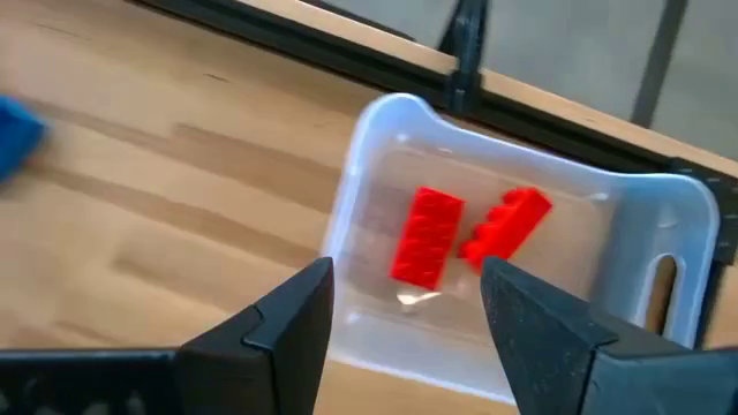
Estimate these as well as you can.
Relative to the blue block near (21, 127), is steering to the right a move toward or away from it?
away from
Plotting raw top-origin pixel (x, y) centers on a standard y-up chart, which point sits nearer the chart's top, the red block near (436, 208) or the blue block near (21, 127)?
the red block
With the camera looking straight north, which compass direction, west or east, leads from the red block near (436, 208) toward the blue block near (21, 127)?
west
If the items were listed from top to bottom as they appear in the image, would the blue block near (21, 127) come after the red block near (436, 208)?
no
